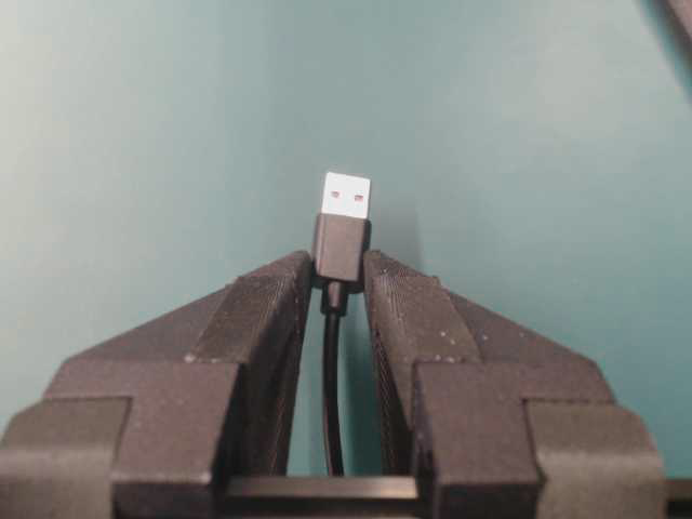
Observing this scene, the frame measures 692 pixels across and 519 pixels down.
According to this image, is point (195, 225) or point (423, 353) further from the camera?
point (195, 225)

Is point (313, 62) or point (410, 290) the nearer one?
point (410, 290)

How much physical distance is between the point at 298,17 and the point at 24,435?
0.19 meters

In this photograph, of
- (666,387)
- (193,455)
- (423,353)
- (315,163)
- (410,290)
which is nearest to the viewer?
(193,455)

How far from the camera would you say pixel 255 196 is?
0.655 ft

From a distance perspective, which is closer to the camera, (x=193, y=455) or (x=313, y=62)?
(x=193, y=455)

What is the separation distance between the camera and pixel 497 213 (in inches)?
7.63

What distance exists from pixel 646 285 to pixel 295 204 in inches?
3.76

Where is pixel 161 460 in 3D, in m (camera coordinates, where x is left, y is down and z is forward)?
(0.018, 0.019, 0.071)

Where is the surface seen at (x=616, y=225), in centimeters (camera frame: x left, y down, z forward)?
(-7.4, -1.2, 19.0)

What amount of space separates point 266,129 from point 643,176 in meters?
0.11

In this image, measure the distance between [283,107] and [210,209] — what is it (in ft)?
0.13

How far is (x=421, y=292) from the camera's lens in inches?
4.73

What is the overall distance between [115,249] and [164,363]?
0.381 ft

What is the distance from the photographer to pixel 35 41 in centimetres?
23.5

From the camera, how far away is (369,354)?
0.18m

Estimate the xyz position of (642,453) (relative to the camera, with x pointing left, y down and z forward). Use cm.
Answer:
(-3.1, 1.9, 7.2)

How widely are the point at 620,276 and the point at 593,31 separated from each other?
86 mm

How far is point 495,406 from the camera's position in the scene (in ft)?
0.26

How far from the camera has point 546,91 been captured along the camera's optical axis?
21.3cm

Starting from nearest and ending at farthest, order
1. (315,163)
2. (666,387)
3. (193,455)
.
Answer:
(193,455)
(666,387)
(315,163)

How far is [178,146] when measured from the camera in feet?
0.69

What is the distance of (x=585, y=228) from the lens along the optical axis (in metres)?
0.19
